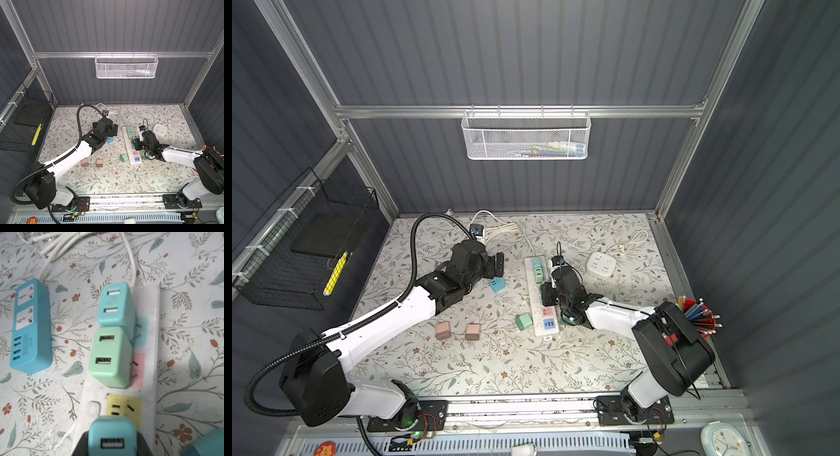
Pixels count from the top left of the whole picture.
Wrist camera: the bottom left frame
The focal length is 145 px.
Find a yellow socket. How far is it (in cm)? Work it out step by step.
Position in the image: (123, 407)
Endpoints: (106, 410), (141, 414)
Size in the image = √((141 - 106)² + (414 - 410)²) = 35 px
Actual size ≈ 3.4 cm
Distance from the camera = focal length × actual size / size in the image = 145 × 3.4 / 35 = 14.1 cm
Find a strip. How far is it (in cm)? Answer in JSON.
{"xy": [152, 343], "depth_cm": 15.1}
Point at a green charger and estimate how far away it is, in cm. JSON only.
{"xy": [111, 357], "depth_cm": 11.0}
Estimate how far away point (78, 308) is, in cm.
24.6
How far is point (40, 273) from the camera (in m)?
0.293
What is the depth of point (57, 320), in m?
0.253
